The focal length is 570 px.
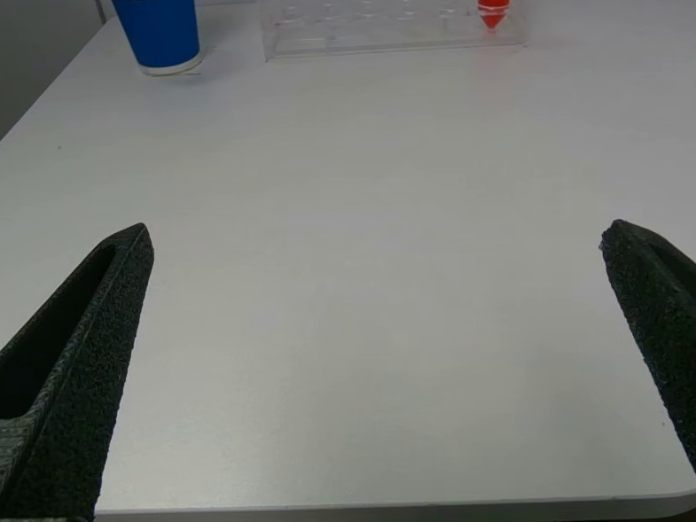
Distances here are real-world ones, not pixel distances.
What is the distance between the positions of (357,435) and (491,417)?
0.06 metres

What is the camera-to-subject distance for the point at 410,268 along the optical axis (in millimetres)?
310

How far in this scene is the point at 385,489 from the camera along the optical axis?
0.22 meters

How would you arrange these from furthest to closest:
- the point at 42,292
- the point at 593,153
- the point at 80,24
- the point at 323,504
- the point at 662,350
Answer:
the point at 80,24 → the point at 593,153 → the point at 42,292 → the point at 323,504 → the point at 662,350

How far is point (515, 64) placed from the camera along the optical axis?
49.2 centimetres

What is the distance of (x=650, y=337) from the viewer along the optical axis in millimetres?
103

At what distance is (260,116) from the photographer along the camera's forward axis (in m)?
0.45

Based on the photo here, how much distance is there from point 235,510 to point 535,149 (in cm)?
29.7

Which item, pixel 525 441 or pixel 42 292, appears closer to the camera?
pixel 525 441

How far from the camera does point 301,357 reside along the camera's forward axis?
0.27m

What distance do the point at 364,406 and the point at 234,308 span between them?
0.09m

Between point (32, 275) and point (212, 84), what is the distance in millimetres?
247

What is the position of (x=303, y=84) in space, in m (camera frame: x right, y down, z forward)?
(-0.038, -0.151, 0.488)

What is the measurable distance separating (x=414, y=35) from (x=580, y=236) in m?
0.30

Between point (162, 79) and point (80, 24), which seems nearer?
point (162, 79)

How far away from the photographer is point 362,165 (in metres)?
0.39

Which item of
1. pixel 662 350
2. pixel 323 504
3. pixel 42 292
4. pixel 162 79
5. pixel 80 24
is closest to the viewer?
pixel 662 350

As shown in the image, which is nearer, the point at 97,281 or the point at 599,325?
the point at 97,281

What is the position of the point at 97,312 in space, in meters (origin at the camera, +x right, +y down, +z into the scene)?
(-0.041, 0.008, 0.093)

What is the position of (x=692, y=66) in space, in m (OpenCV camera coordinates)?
(0.282, -0.159, 0.467)

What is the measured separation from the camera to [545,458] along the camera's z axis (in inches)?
8.89

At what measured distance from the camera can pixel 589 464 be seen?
22.3 cm

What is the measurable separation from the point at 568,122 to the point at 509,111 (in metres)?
0.04
